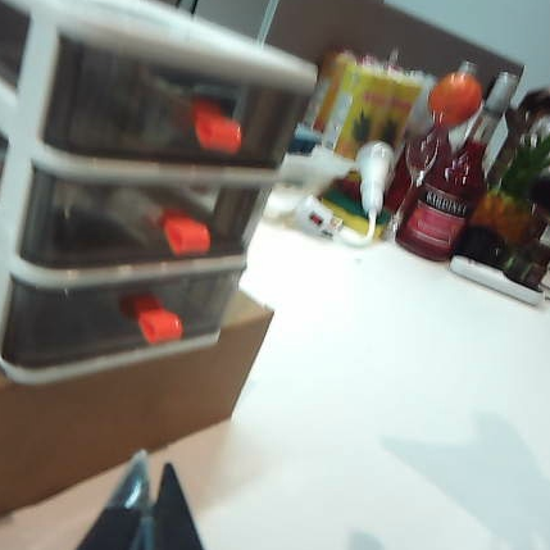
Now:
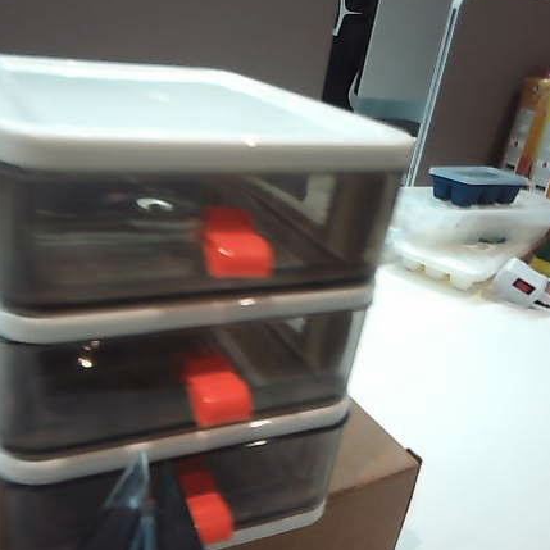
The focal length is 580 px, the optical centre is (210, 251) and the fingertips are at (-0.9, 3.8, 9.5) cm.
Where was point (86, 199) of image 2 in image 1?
[115, 76]
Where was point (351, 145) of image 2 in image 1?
[269, 68]
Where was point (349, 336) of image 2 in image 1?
[252, 211]
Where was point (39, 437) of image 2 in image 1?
[55, 255]
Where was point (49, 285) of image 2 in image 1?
[88, 135]
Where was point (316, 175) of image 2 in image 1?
[243, 87]
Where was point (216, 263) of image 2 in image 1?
[201, 135]
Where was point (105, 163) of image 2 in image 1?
[138, 51]
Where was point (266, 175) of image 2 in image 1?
[215, 82]
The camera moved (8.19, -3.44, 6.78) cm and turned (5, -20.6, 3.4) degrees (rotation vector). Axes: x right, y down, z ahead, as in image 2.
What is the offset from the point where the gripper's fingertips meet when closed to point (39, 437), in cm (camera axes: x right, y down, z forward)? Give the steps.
Same point in image 1: (55, 255)
Lens distortion: small
Corrected for the turn = (55, 255) rotated by (-5, 20.6, -3.4) degrees = (269, 308)
Disparity in x = 269 - 39 = 230 px
Pixels from centre = 269 - 210 = 59 px
Depth = (focal length * move right - pixels from centre * move ahead) / disparity = (580 * 8.19 - 59 * 6.78) / 230 = (4750.2 - 400.02) / 230 = 4350.18 / 230 = 18.9 cm
Right of the camera = (x - centre x) * depth / focal length = (39 - 210) * 18.9 / 580 = -5.6 cm
Down from the camera = (y - centre y) * depth / focal length = (437 - 251) * 18.9 / 580 = 6.1 cm
From the fingertips = (right, down, depth) - fingertips = (-5.6, 6.1, 18.9) - (-0.9, 3.8, 9.5) = (-4.7, 2.3, 9.4) cm
Between the fingers? no
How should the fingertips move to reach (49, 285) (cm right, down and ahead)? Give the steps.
Same point in image 1: (88, 135)
Lens distortion: small
Corrected for the turn = (88, 135) rotated by (-5, 20.6, -3.4) degrees = (294, 189)
Disparity in x = 294 - 49 = 245 px
Pixels from centre = 294 - 210 = 84 px
Depth = (focal length * move right - pixels from centre * move ahead) / disparity = (580 * 8.19 - 84 * 6.78) / 245 = (4750.2 - 569.52) / 245 = 4180.68 / 245 = 17.1 cm
Right of the camera = (x - centre x) * depth / focal length = (49 - 210) * 17.1 / 580 = -4.7 cm
Down from the camera = (y - centre y) * depth / focal length = (285 - 251) * 17.1 / 580 = 1.0 cm
From the fingertips = (right, down, depth) - fingertips = (-4.7, 1.0, 17.1) - (-0.9, 3.8, 9.5) = (-3.8, -2.8, 7.6) cm
Between the fingers? no
